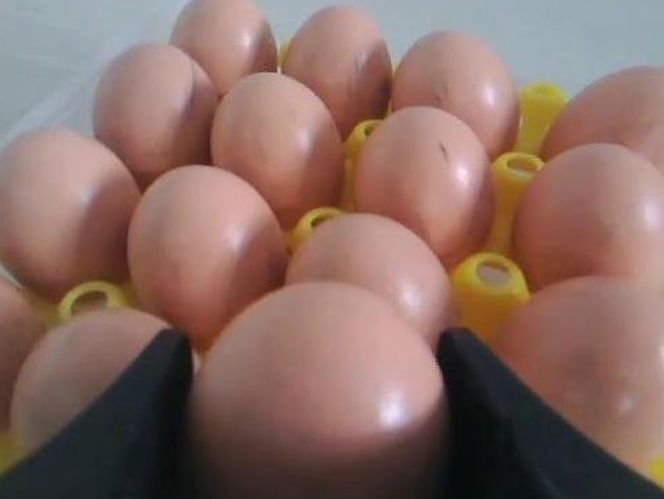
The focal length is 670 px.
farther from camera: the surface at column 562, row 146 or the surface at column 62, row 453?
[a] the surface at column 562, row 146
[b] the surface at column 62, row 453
a

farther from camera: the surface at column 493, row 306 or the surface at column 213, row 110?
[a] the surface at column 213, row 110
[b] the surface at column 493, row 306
a

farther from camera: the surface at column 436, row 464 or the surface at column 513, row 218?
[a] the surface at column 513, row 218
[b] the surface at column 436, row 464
a

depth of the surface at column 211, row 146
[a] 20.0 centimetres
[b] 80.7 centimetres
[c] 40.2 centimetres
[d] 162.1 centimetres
a

